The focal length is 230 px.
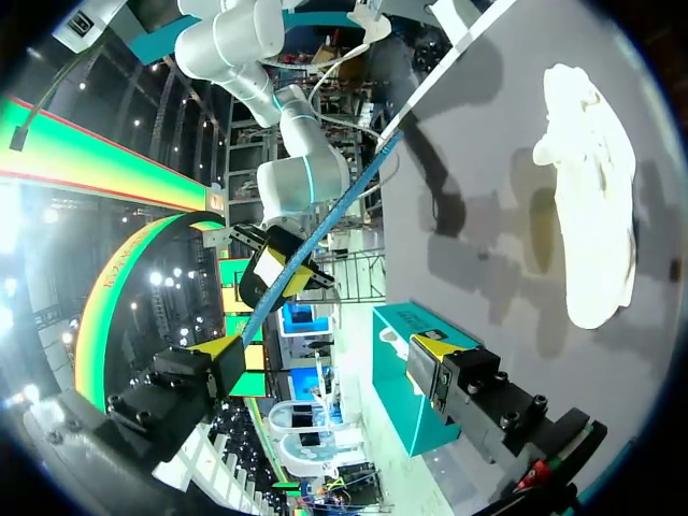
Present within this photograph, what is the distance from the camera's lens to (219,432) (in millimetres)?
5027

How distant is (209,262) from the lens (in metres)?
6.284

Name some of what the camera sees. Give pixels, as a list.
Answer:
- shoe (589, 192)
- insole (324, 232)

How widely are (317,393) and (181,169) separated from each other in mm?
7512

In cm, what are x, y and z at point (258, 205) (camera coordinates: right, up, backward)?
(-79.8, 52.6, -219.4)

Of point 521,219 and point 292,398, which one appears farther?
point 292,398

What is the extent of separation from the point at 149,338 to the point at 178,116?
552.7 centimetres

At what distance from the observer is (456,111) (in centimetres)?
37.0

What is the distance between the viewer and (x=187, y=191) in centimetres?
459.8

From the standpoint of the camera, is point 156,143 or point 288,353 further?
point 288,353

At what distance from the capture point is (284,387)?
262.38 inches

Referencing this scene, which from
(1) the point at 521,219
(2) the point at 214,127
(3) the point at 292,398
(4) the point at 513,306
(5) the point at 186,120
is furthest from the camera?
(3) the point at 292,398

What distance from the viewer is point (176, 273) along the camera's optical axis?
4870 millimetres

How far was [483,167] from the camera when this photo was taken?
339mm

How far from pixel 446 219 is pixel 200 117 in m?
7.395

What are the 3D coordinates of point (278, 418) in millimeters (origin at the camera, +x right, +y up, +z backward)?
(-1538, -4313, -4821)

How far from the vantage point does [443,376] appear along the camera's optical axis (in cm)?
6.8

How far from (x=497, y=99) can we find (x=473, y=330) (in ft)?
1.500
